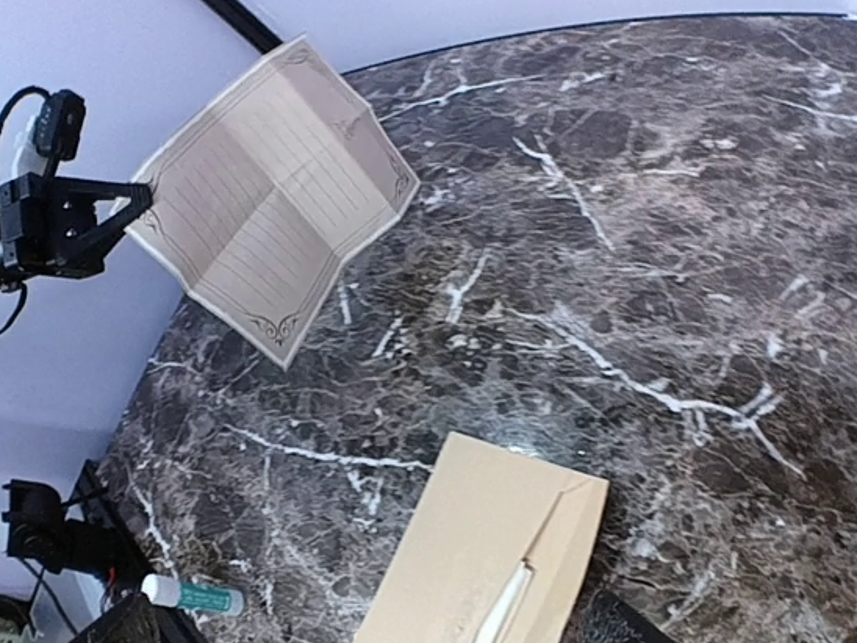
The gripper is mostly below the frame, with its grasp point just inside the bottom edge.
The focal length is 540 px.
gripper-frame in-plane TCP move to the envelope at (x=455, y=642): right by 5.3 centimetres and down by 19.5 centimetres
gripper tip distance to the cream scroll-bordered page at (x=282, y=180): 37.9 centimetres
the envelope at (x=455, y=642) offset from fingertips along pointing direction: 12.6 centimetres
